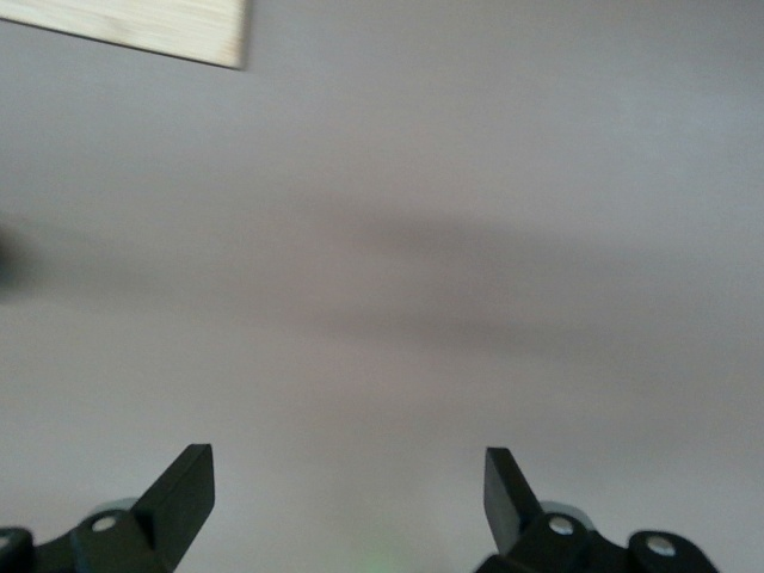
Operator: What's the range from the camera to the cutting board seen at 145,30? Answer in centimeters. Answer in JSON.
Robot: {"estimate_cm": 38}
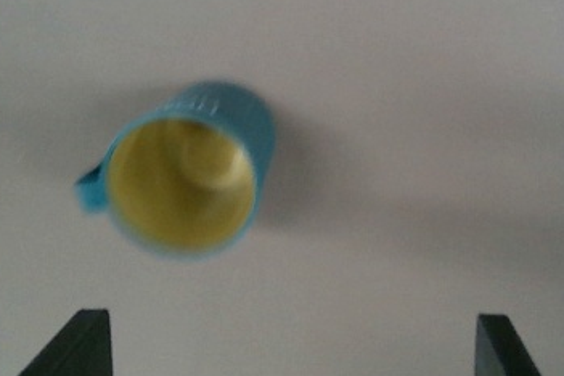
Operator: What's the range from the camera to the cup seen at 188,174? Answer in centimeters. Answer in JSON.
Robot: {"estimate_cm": 42}
